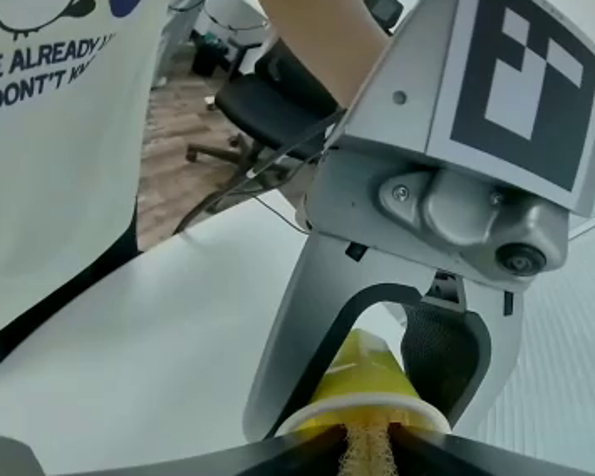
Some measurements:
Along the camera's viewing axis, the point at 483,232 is 8.2 centimetres out.
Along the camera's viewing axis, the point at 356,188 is 10.0 centimetres out.
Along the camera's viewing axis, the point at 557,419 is 21.3 centimetres out.
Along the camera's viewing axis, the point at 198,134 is 186.0 centimetres out.
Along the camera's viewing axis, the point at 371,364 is 10.2 centimetres out.
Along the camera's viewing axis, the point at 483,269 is 9.1 centimetres out.
